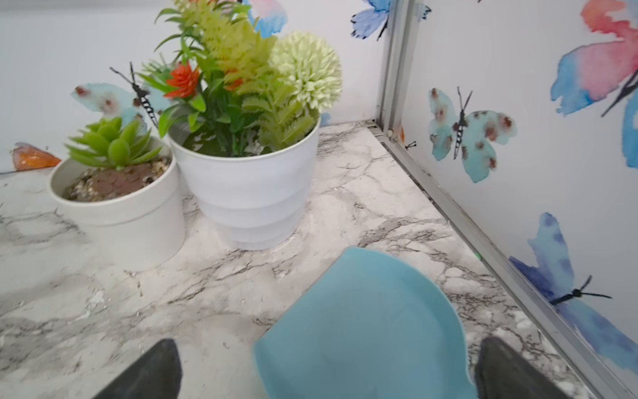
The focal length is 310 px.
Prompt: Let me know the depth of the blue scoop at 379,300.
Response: roughly 26.3 centimeters

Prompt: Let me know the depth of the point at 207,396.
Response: roughly 21.3 centimeters

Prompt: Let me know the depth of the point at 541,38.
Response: roughly 27.7 centimeters

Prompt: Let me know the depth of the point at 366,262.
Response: roughly 28.3 centimeters

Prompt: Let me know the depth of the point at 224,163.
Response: roughly 21.4 centimeters

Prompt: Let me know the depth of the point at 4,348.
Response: roughly 23.0 centimeters

